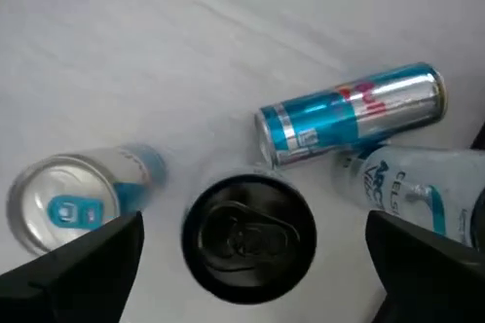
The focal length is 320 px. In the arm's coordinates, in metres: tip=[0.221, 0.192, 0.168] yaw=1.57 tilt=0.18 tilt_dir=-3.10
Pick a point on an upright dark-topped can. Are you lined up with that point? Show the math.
Upright dark-topped can: at (251, 234)
Going straight down, the gripper lands at: (255, 211)
Gap right in the picture ≈ -0.002 m
Gap up in the picture ≈ -0.009 m
Picture right, in the arm's axes = (cos(yaw), sin(yaw)) = (cos(1.57), sin(1.57)) = (0.001, 1.000)
Picture up, in the arm's axes = (-sin(yaw), cos(yaw)) = (-1.000, 0.001)
Move = gap right × picture right + gap up × picture up = -0.002 × (0.001, 1.000) + (-0.009) × (-1.000, 0.001) = (0.009, -0.002) m
New position = tip + move = (0.221, 0.192) + (0.009, -0.002) = (0.230, 0.190) m
Length of the move = √(0.009² + (-0.002)²) = 0.009 m
Lined up (within 0.02 m)? 0.009 < 0.02, so yes
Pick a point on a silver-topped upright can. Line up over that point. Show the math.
Silver-topped upright can: at (64, 208)
Going straight down, the gripper lands at: (255, 211)
Gap right in the picture ≈ -0.089 m
Gap up in the picture ≈ -0.005 m
Picture right, in the arm's axes = (cos(yaw), sin(yaw)) = (cos(1.57), sin(1.57)) = (0.001, 1.000)
Picture up, in the arm's axes = (-sin(yaw), cos(yaw)) = (-1.000, 0.001)
Move = gap right × picture right + gap up × picture up = -0.089 × (0.001, 1.000) + (-0.005) × (-1.000, 0.001) = (0.005, -0.089) m
New position = tip + move = (0.221, 0.192) + (0.005, -0.089) = (0.226, 0.103) m
Length of the move = √(0.005² + (-0.089)²) = 0.089 m
Lined up before moving (within 0.02 m)? 0.089 ≥ 0.02, so no
